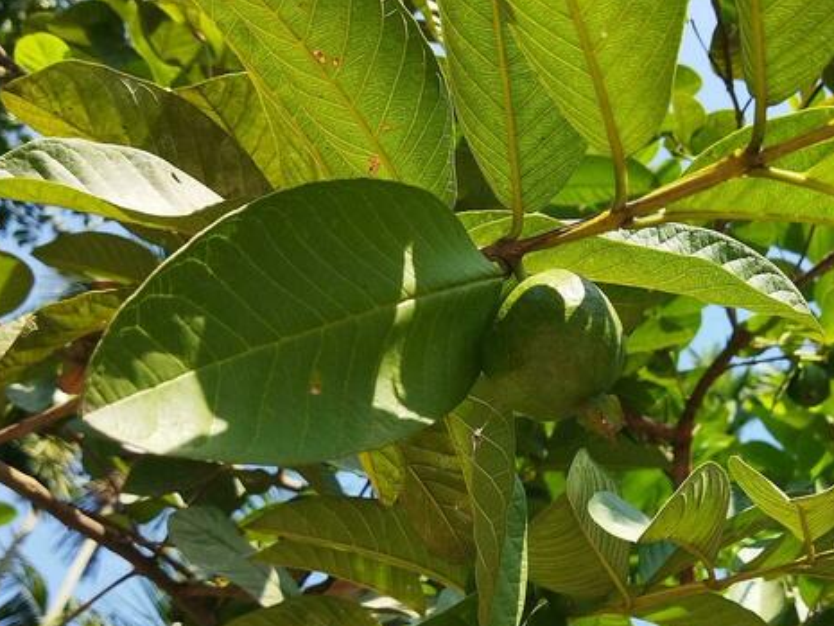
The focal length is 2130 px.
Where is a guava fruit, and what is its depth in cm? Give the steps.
Position in the image: (551, 347)
Opposite edges: (512, 408), (592, 282)
Apparent size = √((592 - 512)² + (408 - 282)²) = 149 px
Actual size ≈ 3.4 cm
Distance = focal length · actual size / apparent size = 2130 · 3.4 / 149 = 48.6 cm
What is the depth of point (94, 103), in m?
0.609
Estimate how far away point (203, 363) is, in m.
0.420
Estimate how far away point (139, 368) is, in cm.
41.1
